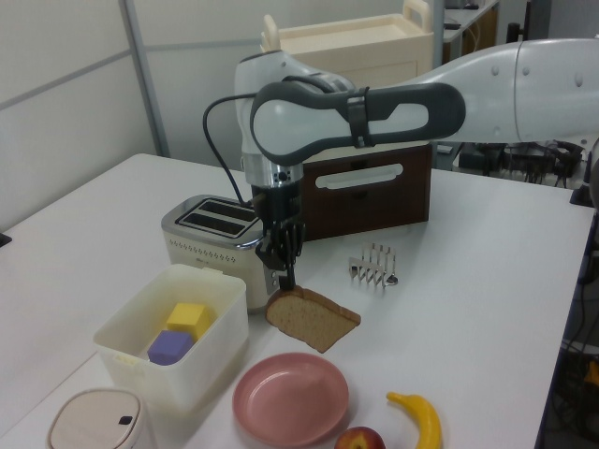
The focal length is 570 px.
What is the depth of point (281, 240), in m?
0.866
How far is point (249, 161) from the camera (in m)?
0.817
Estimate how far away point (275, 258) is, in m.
0.852
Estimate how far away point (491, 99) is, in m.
0.608
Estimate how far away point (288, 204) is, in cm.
83.7
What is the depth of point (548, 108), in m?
0.587
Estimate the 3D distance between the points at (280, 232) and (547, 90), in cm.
42.4
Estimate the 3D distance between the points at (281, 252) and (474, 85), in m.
0.396
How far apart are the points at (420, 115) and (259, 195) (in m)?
0.300
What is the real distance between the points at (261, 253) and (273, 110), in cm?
25.1
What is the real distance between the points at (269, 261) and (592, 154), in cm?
45.6
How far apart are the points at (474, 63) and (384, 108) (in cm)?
10.9
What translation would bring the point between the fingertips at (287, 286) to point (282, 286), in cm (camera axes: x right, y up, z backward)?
-0.9, 0.1, 1.2
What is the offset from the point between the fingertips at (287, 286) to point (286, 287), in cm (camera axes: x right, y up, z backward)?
-0.1, 0.0, 1.6
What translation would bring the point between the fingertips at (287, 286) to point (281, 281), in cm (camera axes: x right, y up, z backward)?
-1.0, 1.1, 1.7
